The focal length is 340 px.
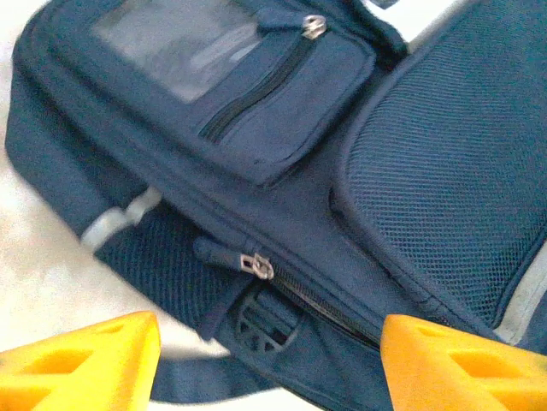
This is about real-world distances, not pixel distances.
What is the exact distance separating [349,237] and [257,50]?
5.03 inches

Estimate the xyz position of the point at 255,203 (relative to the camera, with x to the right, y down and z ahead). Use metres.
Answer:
(-0.006, -0.003, 0.171)

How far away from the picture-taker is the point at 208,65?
19.7cm

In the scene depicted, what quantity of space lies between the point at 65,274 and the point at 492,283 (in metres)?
0.232

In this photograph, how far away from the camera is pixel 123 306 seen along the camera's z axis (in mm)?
202

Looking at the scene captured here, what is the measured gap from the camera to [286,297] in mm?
170

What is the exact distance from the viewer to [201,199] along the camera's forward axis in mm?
173

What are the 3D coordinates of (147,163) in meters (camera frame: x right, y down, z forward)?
(-0.065, -0.024, 0.180)

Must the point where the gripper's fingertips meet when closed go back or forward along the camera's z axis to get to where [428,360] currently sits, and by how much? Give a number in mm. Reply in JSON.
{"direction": "back", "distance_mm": 26}

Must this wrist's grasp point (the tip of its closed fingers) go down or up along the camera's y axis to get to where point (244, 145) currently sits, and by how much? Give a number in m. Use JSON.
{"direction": "up", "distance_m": 0.067}

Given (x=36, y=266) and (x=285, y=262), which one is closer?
(x=285, y=262)

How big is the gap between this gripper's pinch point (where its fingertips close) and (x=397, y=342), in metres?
0.033

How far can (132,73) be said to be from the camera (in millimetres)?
184

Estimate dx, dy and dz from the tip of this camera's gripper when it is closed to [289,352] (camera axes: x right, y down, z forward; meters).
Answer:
(0.010, 0.036, 0.071)

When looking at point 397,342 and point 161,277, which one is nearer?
point 397,342

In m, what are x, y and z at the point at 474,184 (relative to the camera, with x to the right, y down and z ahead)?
(0.106, -0.012, 0.170)

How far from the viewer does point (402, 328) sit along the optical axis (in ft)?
0.265

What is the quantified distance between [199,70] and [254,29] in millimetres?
49

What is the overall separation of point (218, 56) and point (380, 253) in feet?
0.480

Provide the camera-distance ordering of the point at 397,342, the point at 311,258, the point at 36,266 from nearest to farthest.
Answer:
the point at 397,342, the point at 311,258, the point at 36,266

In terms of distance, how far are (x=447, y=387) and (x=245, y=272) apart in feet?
0.386

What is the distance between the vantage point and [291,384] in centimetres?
16.1

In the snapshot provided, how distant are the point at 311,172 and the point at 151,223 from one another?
0.292 feet

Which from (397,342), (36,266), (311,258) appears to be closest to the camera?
(397,342)

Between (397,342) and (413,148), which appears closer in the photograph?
(397,342)

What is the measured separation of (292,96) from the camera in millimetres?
192

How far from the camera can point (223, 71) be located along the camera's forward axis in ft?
0.647
